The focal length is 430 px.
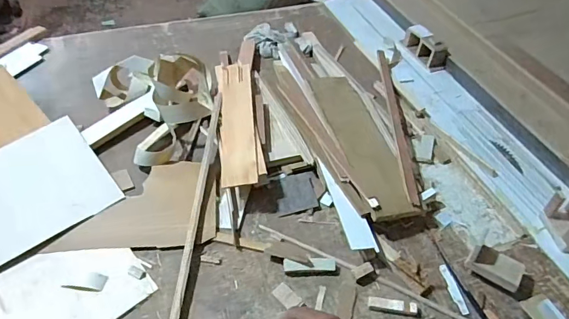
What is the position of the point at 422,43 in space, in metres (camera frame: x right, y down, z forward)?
(0.352, -0.297, 1.088)

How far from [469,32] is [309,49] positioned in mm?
455

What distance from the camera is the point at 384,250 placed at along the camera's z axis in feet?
2.382

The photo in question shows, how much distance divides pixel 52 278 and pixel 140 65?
19.17 inches

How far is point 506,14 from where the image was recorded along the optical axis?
157.8 cm

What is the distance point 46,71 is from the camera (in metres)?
1.024

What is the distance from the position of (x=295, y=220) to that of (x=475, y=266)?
0.996 ft

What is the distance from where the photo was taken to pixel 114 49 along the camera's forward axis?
1106mm

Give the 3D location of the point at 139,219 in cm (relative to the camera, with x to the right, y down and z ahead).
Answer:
(-25.5, 10.6, 75.2)

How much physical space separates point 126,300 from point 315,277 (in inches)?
11.56

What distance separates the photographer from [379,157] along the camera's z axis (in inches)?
32.31

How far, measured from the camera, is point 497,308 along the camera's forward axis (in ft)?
2.177

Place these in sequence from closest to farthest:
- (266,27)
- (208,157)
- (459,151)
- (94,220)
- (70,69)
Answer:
(94,220) → (208,157) → (459,151) → (70,69) → (266,27)

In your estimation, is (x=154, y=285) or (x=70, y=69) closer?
(x=154, y=285)

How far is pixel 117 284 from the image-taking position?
0.663 meters

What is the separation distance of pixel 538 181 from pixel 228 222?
0.608m

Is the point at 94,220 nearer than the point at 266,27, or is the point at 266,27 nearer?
the point at 94,220

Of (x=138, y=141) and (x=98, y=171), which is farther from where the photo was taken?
(x=138, y=141)

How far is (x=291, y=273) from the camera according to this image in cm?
69.0

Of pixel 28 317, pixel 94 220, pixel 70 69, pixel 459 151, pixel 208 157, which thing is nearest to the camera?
pixel 28 317

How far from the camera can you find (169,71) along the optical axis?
36.76 inches

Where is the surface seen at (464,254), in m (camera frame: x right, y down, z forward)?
(0.306, 0.161, 0.724)

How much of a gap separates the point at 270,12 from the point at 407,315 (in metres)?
0.958
